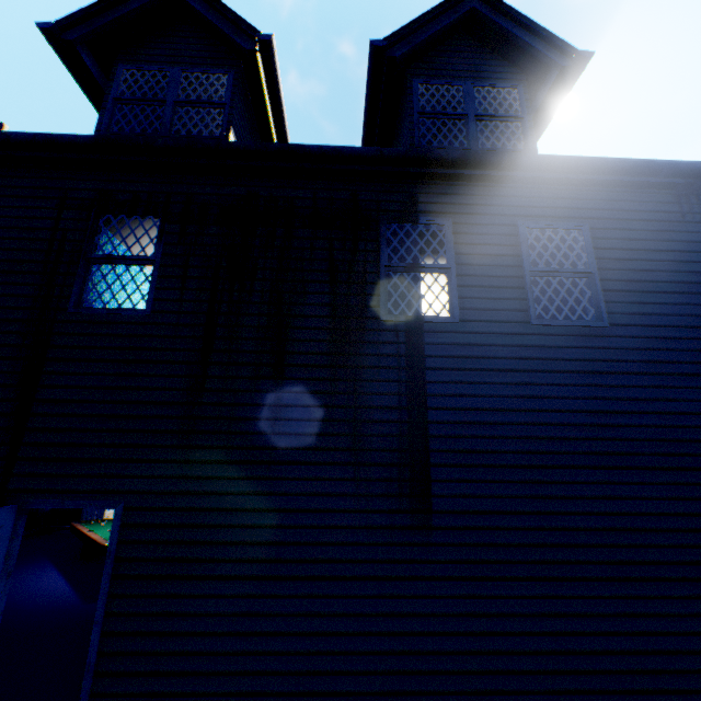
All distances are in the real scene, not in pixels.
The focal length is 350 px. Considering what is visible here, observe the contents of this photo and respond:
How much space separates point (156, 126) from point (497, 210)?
22.7 feet

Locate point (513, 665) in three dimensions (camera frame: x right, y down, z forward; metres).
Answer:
(1.67, 3.24, 3.60)

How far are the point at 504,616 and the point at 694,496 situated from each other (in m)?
2.70

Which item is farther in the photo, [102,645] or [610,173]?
[610,173]

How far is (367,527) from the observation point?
391cm

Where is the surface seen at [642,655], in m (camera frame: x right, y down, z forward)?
(3.05, 3.19, 3.67)

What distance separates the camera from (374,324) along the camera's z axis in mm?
4586

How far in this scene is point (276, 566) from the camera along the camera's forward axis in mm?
3770

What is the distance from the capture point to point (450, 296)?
4.75m

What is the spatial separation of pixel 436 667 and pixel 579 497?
2405 millimetres

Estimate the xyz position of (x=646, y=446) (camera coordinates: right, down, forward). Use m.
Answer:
(3.62, 1.17, 4.28)

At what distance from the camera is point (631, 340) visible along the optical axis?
466 centimetres

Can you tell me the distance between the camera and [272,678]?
3496 millimetres

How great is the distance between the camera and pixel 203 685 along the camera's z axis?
346 cm

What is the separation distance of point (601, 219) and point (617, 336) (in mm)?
1832

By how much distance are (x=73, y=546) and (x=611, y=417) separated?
14.0 m

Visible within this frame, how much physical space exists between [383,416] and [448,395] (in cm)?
85

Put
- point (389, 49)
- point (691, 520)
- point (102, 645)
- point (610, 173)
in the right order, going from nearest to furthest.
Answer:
point (102, 645) → point (691, 520) → point (610, 173) → point (389, 49)

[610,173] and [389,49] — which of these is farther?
[389,49]

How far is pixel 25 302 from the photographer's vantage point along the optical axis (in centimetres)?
449

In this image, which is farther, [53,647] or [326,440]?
[53,647]

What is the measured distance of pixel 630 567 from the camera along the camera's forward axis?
12.8ft

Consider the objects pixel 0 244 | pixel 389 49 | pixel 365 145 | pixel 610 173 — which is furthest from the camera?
pixel 365 145
